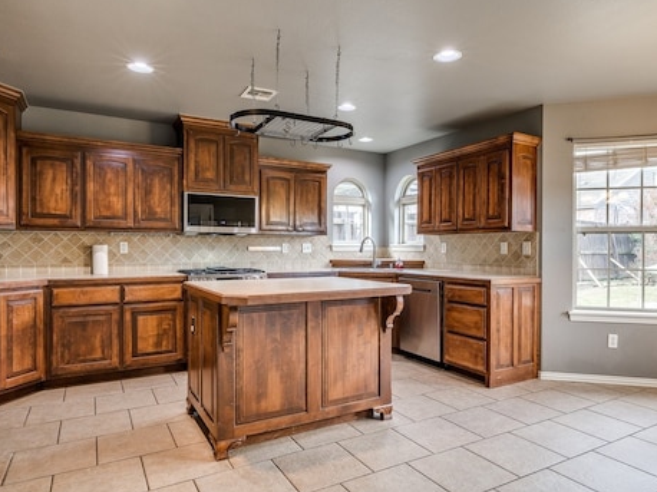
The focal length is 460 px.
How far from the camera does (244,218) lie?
4886 mm

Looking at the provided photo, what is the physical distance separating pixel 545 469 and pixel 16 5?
385cm

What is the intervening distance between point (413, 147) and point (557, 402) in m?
3.54

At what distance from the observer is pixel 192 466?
2.44 m

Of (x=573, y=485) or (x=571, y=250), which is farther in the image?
(x=571, y=250)

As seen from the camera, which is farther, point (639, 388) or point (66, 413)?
point (639, 388)

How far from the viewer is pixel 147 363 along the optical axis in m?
4.12

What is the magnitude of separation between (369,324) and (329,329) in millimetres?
313

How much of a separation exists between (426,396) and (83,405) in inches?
104

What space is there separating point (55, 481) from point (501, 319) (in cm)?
338

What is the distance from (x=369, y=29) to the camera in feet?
9.35

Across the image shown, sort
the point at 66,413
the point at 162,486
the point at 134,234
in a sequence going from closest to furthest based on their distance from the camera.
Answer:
1. the point at 162,486
2. the point at 66,413
3. the point at 134,234

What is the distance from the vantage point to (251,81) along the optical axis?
366 cm

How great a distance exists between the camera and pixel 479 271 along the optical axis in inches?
192

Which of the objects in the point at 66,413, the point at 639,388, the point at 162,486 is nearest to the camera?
the point at 162,486

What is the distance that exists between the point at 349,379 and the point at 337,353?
208 mm

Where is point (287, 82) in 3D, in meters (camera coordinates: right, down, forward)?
(-0.33, -1.34, 3.77)

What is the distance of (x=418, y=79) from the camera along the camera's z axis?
3.70 m

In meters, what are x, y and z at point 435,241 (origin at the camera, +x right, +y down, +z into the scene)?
(1.32, -0.05, 5.61)

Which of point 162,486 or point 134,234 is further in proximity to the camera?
point 134,234

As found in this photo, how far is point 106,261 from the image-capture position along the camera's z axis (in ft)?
14.4

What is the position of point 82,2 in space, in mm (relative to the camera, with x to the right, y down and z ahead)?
(-1356, -1342, 2550)

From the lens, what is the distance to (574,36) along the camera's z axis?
2.92 m
